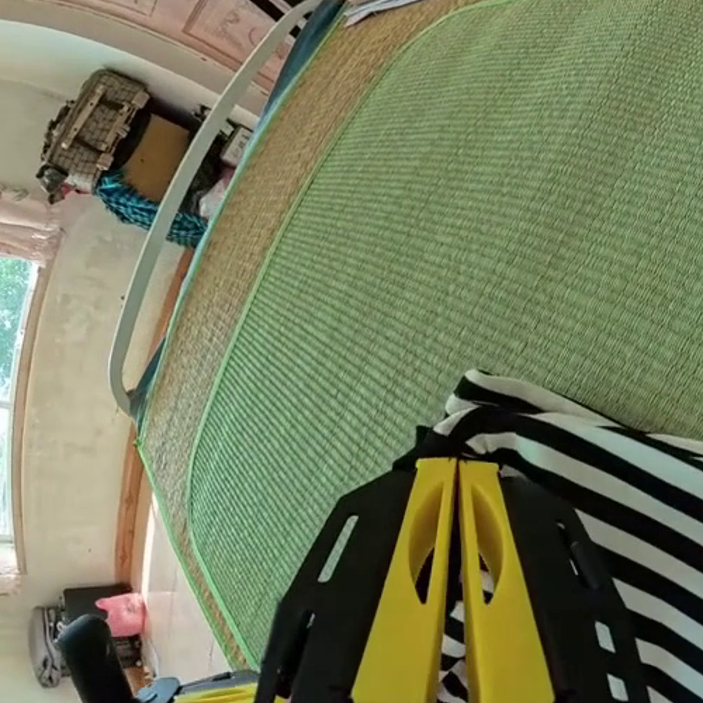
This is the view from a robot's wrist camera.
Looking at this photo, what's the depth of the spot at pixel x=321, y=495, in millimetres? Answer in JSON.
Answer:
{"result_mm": 259}
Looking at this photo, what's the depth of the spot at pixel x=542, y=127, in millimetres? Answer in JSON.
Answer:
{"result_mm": 228}
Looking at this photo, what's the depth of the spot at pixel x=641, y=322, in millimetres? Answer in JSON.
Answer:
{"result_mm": 145}
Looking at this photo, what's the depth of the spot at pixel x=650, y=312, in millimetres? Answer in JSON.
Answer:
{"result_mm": 143}
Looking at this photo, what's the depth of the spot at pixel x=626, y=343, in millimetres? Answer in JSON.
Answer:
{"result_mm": 147}
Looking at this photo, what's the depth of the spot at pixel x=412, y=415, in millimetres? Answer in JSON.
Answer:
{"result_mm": 223}
